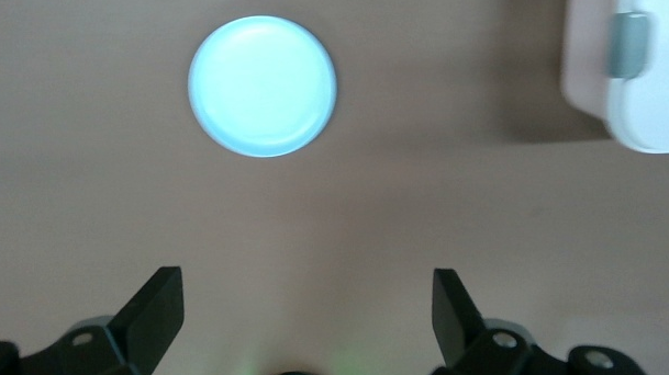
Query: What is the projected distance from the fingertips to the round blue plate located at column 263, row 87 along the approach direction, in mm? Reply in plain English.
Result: The round blue plate is 415 mm ahead.
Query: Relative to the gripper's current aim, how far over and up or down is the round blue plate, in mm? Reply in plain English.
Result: 85 mm to the left and 86 mm up.
